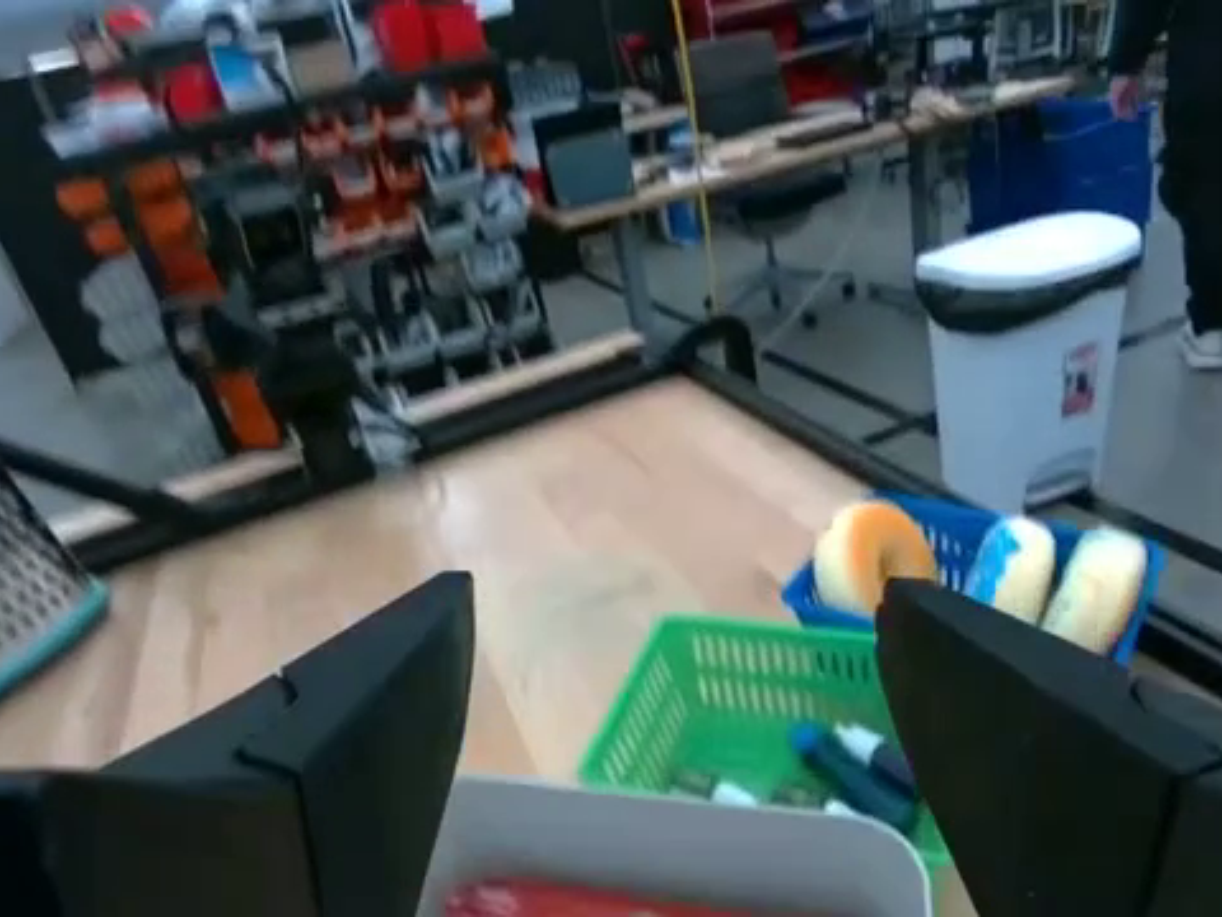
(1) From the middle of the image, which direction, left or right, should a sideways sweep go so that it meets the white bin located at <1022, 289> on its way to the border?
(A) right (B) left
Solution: A
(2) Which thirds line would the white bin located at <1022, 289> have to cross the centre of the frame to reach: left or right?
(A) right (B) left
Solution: B
